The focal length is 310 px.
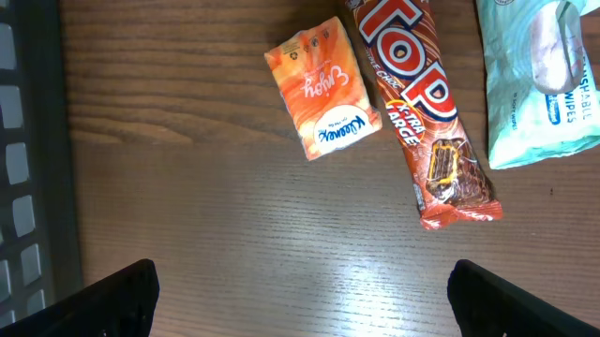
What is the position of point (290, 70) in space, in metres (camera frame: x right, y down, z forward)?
(-0.007, -0.061, 0.187)

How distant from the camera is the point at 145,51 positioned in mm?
224

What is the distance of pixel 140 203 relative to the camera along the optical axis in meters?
0.249

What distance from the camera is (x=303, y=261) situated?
0.240 meters

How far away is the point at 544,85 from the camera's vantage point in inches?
6.26

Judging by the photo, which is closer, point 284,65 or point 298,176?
point 284,65

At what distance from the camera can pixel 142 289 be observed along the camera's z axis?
8.8 cm

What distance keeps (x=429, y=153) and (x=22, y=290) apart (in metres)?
0.286

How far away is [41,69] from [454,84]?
0.283 metres

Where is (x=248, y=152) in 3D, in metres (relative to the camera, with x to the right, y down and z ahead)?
(-0.040, -0.013, 0.228)

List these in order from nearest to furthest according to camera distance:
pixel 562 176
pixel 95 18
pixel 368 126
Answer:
1. pixel 368 126
2. pixel 562 176
3. pixel 95 18

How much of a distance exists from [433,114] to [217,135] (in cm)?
15.0

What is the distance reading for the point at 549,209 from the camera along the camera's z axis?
20.7cm

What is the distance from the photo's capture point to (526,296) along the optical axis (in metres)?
0.068

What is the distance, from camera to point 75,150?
0.811 feet

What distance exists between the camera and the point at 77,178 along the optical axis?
0.252 meters

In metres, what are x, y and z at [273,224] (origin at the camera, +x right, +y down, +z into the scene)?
(-0.022, 0.043, 0.237)

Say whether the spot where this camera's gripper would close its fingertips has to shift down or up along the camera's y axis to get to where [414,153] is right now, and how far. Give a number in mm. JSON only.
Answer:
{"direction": "up", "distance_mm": 44}

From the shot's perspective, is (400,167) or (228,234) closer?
(400,167)

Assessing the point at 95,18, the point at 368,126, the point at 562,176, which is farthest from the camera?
the point at 95,18

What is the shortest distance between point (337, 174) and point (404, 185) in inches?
1.89

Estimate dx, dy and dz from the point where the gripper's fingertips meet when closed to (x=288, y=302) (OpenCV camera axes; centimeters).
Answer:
(-1.0, 7.6, 15.3)

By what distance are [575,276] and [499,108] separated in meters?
0.138

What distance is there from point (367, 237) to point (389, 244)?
0.018 metres

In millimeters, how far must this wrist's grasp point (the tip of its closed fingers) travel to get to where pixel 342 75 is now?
123

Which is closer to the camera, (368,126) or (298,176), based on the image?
(368,126)

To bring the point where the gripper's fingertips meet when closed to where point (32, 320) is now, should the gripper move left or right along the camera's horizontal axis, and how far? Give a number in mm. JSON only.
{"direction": "left", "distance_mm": 52}
